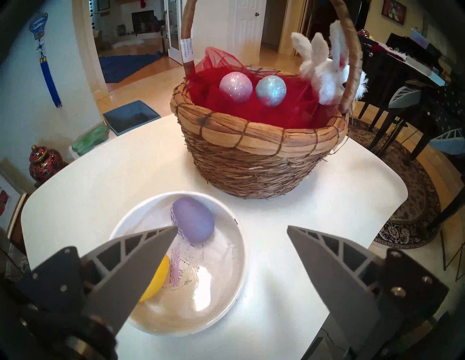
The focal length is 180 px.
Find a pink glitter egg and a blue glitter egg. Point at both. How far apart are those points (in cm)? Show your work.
Pink glitter egg: at (235, 87), depth: about 20.1 cm
Blue glitter egg: at (271, 90), depth: about 21.5 cm
Offset across the image: about 4.5 cm
Depth offset = 21.5 - 20.1 = 1.4 cm
Straight-line distance = sqrt(offset across the image^2 + depth offset^2) = sqrt(4.5^2 + 1.4^2) = 4.7 cm
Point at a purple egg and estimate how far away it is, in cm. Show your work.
Position in the image: (193, 222)
Edges: (174, 201), (210, 237)
Apparent size = sqrt((210 - 174)^2 + (237 - 201)^2) = 51 px
Actual size: about 5.5 cm
Distance = focal length * actual size / apparent size = 180 * 5.5 / 51 = 19.4 cm
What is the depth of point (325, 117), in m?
0.23
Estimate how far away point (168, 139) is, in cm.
34.3
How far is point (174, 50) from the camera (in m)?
3.09
